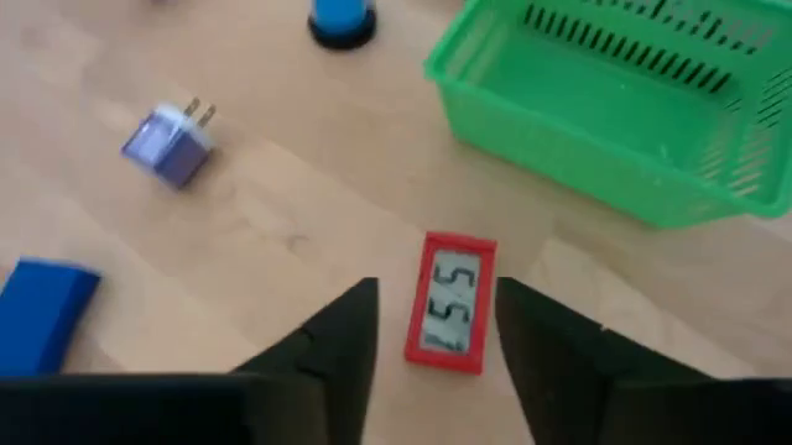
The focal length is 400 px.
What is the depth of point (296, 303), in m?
0.205
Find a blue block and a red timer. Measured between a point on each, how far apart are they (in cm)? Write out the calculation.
Blue block: at (47, 291), depth: about 19.9 cm
Red timer: at (449, 317), depth: about 18.7 cm
Difference in the image plane: about 20.1 cm
Depth difference = 19.9 - 18.7 = 1.2 cm
Total distance = sqrt(difference in the image plane^2 + depth difference^2) = sqrt(20.1^2 + 1.2^2) = 20.1 cm
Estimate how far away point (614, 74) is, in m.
0.240
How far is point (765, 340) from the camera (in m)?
0.183
